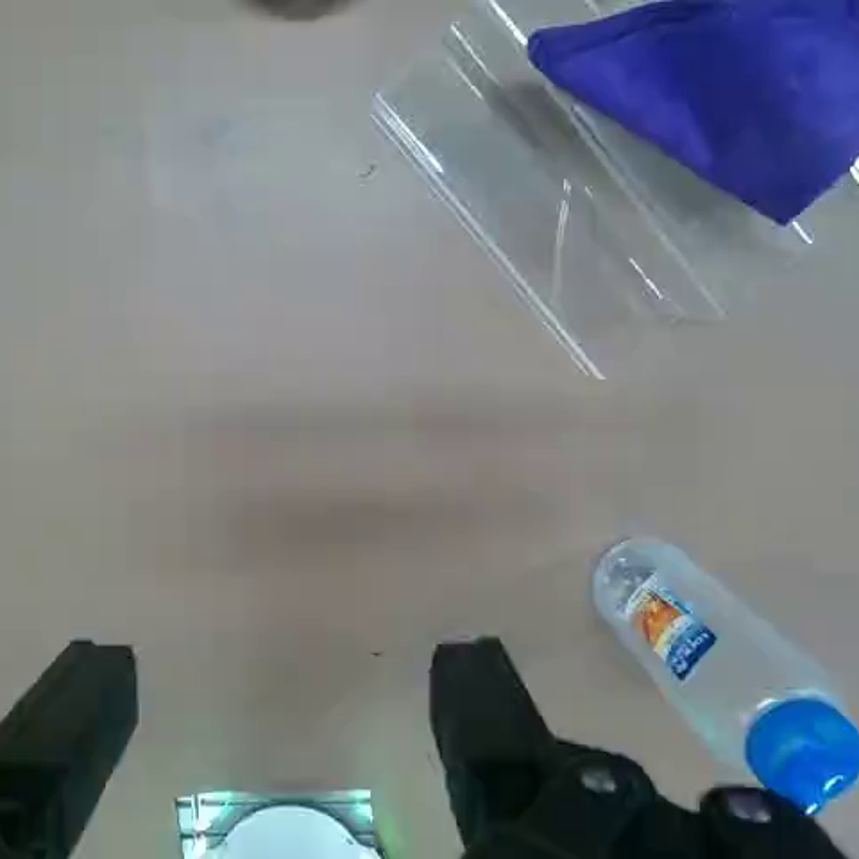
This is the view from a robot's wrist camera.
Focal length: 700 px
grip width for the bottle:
9cm.
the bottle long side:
24cm.
